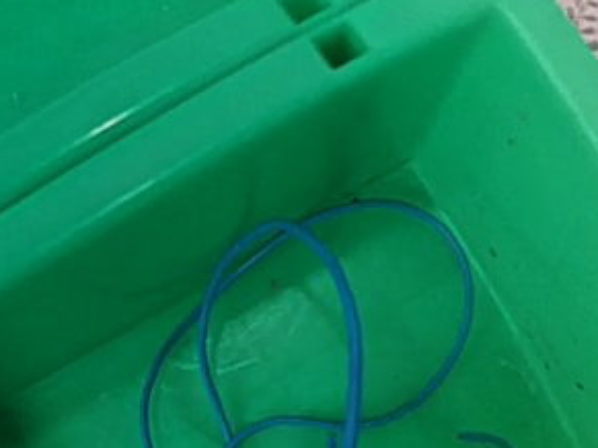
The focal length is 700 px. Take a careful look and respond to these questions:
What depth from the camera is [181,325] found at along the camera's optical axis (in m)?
0.17

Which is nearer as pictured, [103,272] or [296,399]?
[103,272]

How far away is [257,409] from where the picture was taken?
0.530ft

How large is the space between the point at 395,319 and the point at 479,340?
0.071 ft

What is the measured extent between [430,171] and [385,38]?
7.4 centimetres

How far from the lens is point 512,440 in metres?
0.16

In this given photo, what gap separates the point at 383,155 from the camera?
0.15 meters

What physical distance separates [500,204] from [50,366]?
0.10 meters

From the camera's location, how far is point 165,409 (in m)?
0.16

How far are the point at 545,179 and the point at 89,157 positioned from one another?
7.5cm

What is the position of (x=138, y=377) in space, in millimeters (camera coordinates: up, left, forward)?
(-37, 38, 162)

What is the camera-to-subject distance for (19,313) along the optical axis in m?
0.11

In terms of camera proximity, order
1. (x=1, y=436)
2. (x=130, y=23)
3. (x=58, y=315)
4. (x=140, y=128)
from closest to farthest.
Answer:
1. (x=140, y=128)
2. (x=58, y=315)
3. (x=1, y=436)
4. (x=130, y=23)

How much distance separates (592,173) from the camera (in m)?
0.10

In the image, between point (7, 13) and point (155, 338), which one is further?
point (7, 13)

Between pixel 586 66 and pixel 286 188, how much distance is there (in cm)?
6.2

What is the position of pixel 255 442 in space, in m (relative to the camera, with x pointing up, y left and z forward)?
(-0.052, 0.010, 0.160)

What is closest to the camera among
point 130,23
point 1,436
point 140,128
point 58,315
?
point 140,128

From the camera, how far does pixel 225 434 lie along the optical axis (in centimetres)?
16.0

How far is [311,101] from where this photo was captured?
9.8 centimetres

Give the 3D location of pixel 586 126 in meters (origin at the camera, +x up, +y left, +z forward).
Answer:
(0.015, -0.042, 0.097)

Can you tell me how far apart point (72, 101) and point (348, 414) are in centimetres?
9.9

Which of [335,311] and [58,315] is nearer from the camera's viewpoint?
[58,315]
